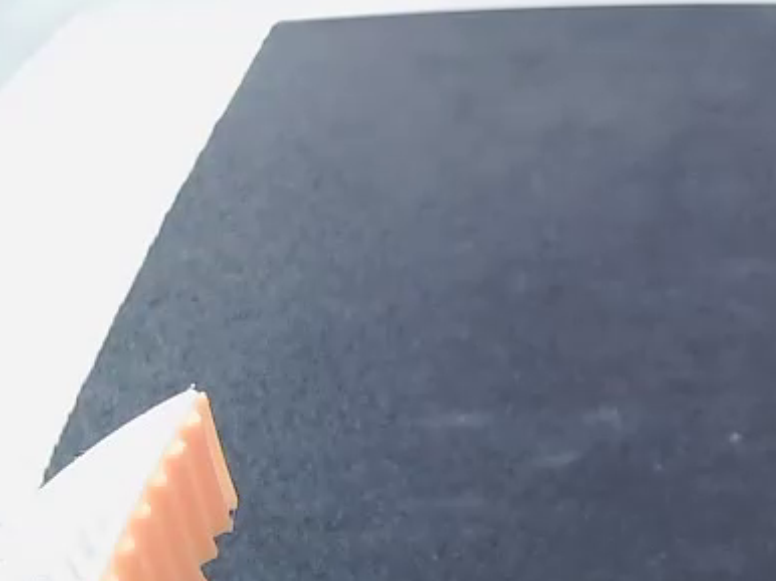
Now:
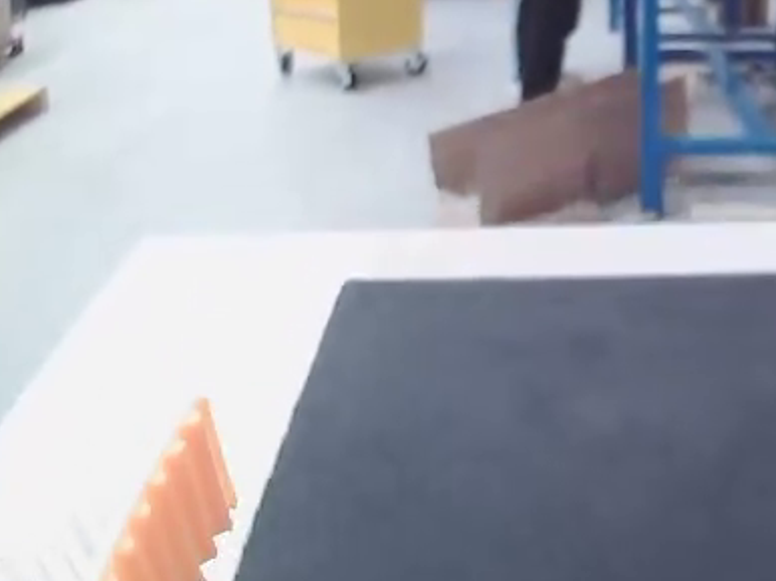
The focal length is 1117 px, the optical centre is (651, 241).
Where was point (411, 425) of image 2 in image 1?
[335, 127]
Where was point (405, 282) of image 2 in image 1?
[335, 21]
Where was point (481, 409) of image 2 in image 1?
[408, 111]
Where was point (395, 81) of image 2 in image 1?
out of view
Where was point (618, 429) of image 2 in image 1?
[550, 122]
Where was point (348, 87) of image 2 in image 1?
out of view
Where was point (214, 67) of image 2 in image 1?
out of view
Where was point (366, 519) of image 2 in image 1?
[284, 204]
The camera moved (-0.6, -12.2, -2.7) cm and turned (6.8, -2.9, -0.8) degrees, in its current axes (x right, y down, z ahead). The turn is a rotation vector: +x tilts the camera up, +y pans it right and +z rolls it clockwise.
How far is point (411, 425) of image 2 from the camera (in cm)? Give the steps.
Match in image 1: (335, 127)
Lens distortion: too large to triangulate
Depth ≈ 75.5 cm
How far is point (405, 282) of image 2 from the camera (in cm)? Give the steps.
Match in image 1: (335, 21)
Lens distortion: too large to triangulate
Depth ≈ 98.2 cm
